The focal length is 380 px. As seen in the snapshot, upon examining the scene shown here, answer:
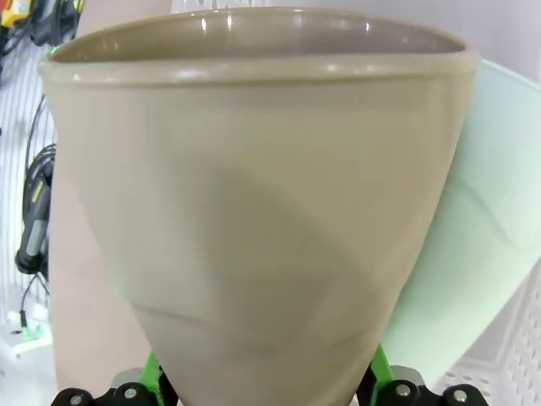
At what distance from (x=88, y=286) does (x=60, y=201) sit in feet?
0.294

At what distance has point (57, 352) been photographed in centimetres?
35.7

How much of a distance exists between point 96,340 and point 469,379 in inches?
12.80

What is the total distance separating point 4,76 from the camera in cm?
62.8

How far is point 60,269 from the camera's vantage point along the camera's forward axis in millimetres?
341

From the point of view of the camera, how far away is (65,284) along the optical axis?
34.0cm

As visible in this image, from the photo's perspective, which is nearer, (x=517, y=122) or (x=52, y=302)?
(x=517, y=122)

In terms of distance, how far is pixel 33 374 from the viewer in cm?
49.3

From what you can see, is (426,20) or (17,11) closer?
(426,20)

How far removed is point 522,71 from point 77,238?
0.381 metres

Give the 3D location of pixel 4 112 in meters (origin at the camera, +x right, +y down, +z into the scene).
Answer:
(-0.544, -0.194, 0.629)

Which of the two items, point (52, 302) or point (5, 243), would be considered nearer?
point (52, 302)

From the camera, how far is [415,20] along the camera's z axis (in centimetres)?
20.6

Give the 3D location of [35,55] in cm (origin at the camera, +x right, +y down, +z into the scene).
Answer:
(-44.0, -28.4, 58.1)

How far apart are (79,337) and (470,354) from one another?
352mm

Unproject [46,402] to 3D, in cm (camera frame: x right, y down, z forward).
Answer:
(-39.0, 33.6, 50.6)

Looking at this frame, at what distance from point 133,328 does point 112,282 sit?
0.044 m

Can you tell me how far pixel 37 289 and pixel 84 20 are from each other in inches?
19.47

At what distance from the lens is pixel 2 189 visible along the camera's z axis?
2.079ft

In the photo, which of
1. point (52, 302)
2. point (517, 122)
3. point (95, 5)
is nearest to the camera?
point (517, 122)

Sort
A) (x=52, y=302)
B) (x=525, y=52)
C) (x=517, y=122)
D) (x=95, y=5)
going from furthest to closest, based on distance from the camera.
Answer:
(x=52, y=302), (x=95, y=5), (x=525, y=52), (x=517, y=122)

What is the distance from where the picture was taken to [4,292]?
64.9 centimetres

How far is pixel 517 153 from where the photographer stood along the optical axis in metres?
0.101
